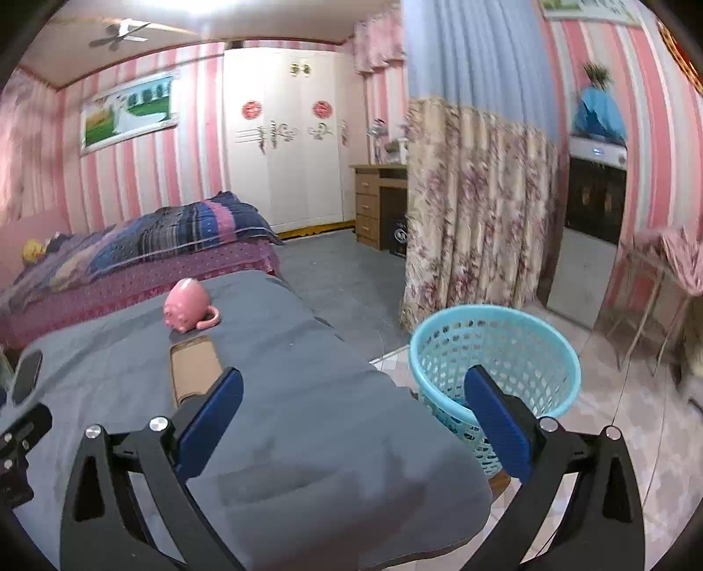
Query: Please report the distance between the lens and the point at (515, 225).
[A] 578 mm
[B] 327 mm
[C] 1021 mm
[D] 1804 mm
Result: C
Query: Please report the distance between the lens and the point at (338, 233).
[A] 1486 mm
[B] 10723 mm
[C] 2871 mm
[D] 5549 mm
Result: C
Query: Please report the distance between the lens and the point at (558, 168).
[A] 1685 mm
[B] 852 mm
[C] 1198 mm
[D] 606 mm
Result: C
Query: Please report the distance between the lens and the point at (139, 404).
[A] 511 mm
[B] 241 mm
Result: B
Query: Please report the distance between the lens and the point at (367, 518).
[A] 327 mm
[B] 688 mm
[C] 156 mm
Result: C
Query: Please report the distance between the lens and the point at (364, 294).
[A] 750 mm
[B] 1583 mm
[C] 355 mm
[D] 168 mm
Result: B
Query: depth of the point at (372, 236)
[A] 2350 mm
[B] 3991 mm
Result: A
